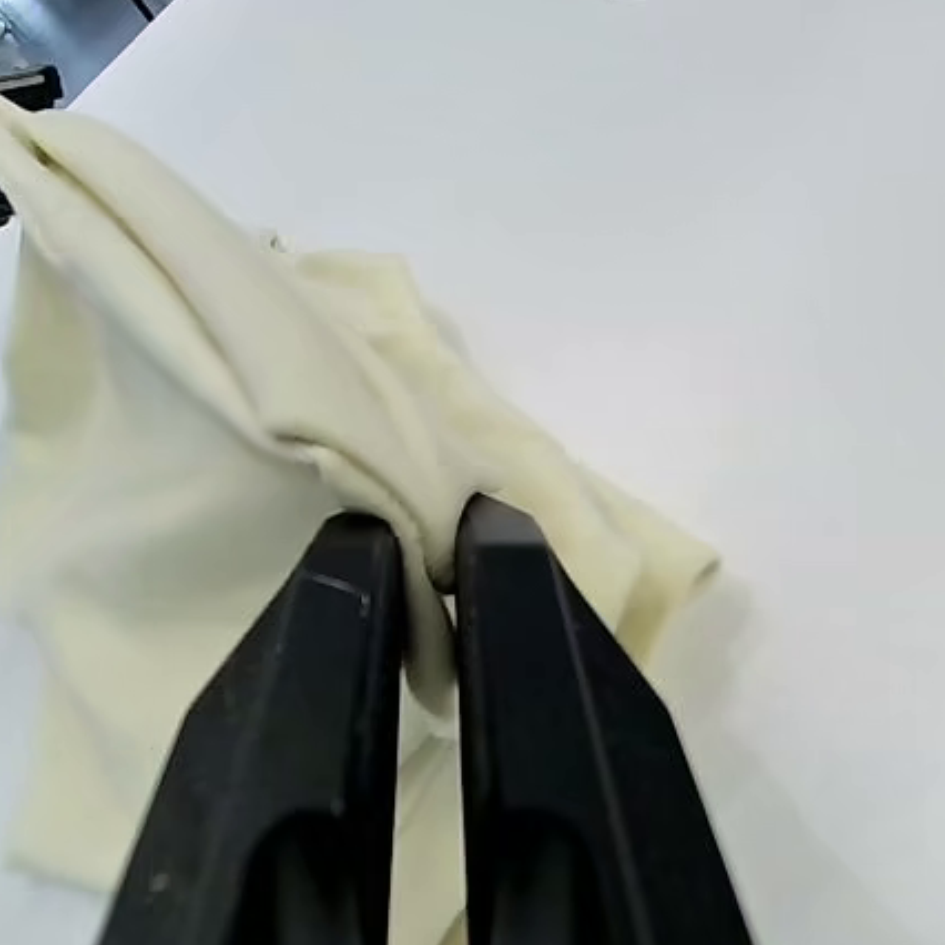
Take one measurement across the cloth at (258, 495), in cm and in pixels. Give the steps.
True size ≈ 20.7 cm
Endpoints: (80, 884), (369, 255)
Apparent size = sqrt((369 - 80)^2 + (884 - 255)^2) = 692 px
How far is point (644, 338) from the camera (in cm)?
17.4
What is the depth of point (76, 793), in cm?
18.6
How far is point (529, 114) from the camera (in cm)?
25.0
